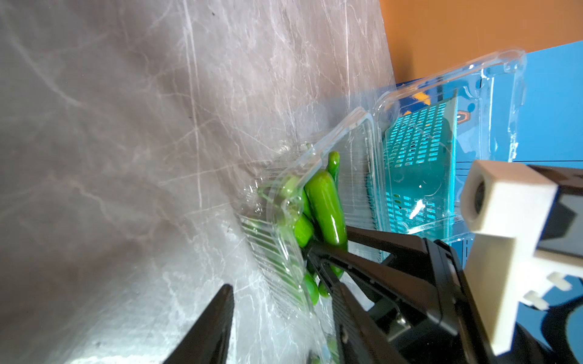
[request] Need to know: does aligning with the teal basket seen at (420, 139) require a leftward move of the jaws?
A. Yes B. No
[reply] B
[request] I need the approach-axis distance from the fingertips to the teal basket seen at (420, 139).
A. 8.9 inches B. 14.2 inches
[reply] A
